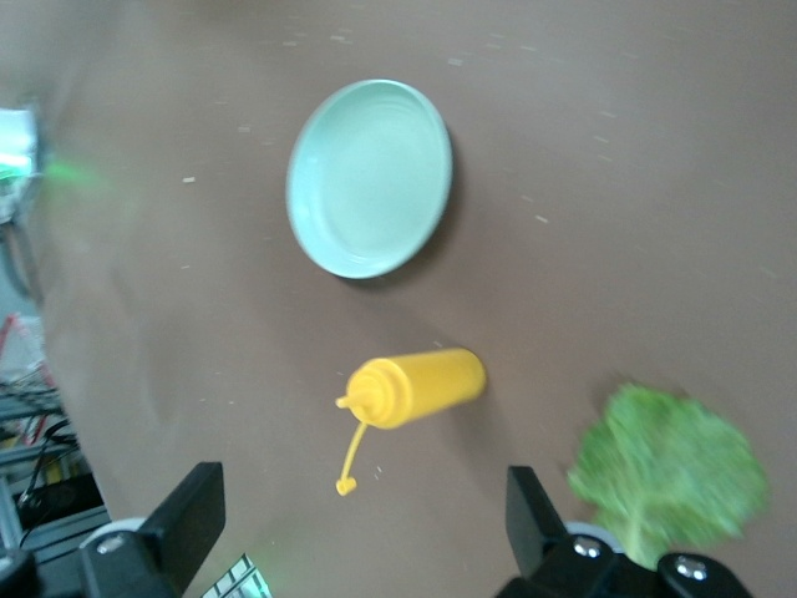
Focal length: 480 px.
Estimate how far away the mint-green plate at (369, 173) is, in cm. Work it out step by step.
Physical size ≈ 19.6 cm
Opposite edges: (349, 276), (388, 81)
Size in the image = √((388 - 349)² + (276 - 81)²) = 199 px
Distance = focal length · physical size / size in the image = 480 · 19.6 / 199 = 47.3 cm
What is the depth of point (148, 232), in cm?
73.4
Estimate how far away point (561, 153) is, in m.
0.40
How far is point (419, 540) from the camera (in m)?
0.47
